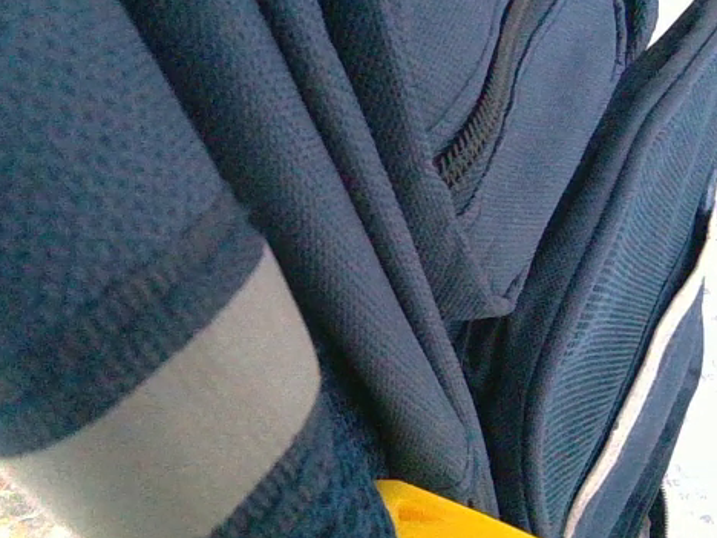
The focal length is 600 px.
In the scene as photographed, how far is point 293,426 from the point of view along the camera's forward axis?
5.5 cm

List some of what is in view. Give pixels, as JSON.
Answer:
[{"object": "grey band", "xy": [157, 443]}]

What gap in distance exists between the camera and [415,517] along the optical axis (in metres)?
0.076

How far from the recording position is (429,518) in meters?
0.075

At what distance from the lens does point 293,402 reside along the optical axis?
56 millimetres

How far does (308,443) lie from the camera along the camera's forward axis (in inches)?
2.20

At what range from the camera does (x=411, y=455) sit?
90 millimetres

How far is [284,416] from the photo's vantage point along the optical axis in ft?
0.179
